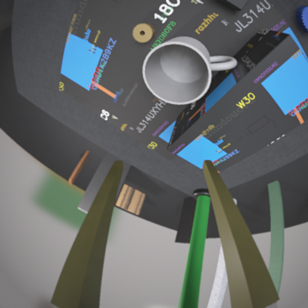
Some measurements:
Distance, the gear seen at (139, 33) to the box seen at (249, 103)? 193 mm
Distance, the mug seen at (182, 70) to the spot at (300, 148)? 343 mm
Distance, the spot at (195, 258) to the spot at (283, 94)? 441 mm
Distance, the spot at (136, 28) to the spot at (141, 65)? 74 mm
